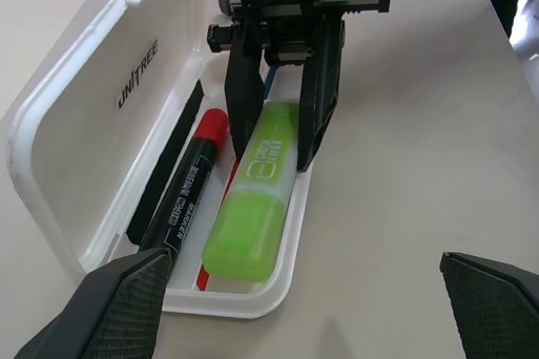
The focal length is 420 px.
Prompt: the lime-green marker at pixel (243,243), width
(Unit: meters)
Response: 0.025 m

